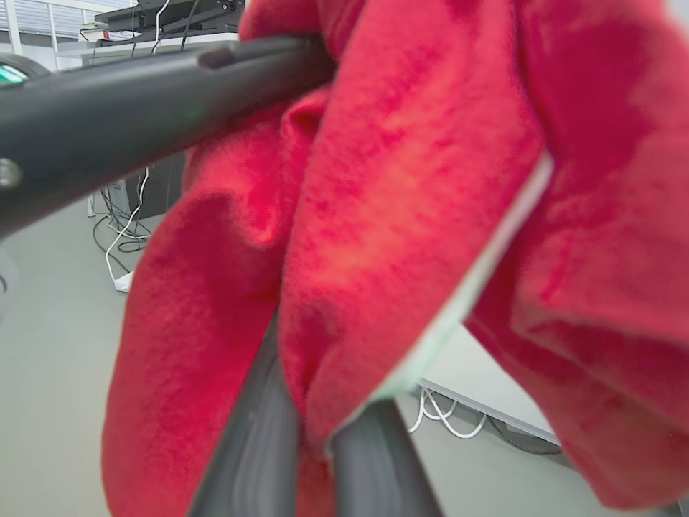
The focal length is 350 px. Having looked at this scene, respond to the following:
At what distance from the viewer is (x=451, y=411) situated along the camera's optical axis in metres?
0.799

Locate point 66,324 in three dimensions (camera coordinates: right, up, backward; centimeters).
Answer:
(-79.9, -19.2, -94.1)

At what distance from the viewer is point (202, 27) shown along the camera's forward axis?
89.0cm

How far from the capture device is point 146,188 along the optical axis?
65.20 inches

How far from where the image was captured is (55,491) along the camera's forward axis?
541 mm

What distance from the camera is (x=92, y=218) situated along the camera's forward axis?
67.26 inches

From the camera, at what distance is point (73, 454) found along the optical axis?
23.88 inches

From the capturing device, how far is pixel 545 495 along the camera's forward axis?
0.641 m

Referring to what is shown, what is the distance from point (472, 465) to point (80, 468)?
0.726 m

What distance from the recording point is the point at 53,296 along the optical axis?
106.8 cm

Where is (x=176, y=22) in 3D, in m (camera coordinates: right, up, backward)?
(-0.466, 0.658, -0.925)

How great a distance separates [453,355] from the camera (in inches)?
28.56

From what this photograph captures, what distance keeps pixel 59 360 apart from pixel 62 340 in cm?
8.5

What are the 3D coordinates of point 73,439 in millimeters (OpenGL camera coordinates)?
(-527, -353, -632)
